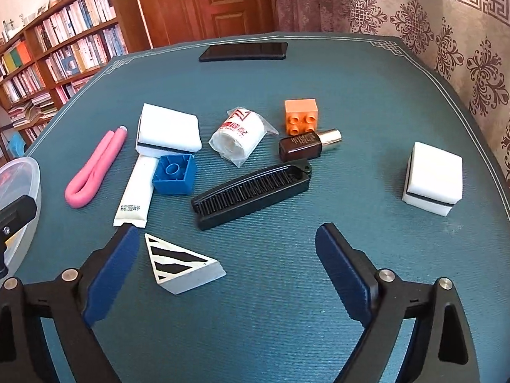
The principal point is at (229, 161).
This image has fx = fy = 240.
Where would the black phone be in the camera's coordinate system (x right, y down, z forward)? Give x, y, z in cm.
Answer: 5.4, -20.9, 41.1
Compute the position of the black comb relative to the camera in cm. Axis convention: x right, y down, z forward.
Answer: 1.1, 2.9, 18.3
